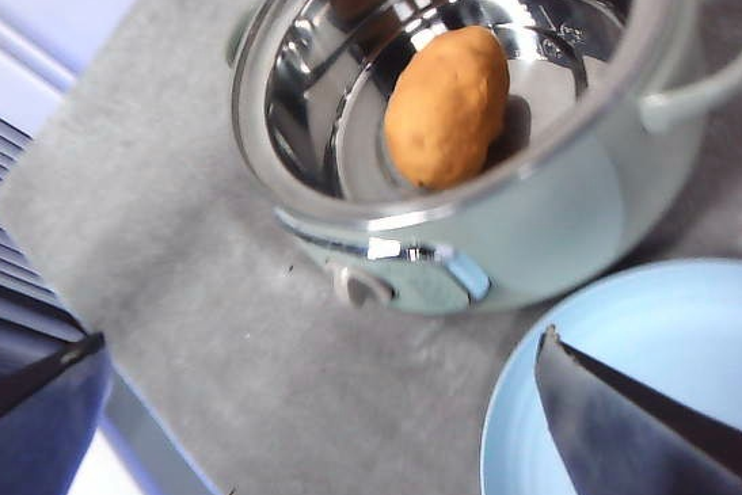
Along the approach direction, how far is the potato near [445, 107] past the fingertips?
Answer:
approximately 20.5 centimetres
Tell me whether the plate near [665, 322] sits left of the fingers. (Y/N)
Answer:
N
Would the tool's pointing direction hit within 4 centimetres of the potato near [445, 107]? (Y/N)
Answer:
N
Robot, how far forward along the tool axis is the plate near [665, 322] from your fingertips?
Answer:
approximately 15.7 centimetres
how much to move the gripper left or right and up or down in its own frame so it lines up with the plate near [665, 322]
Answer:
17.2 centimetres right; 8.3 centimetres down
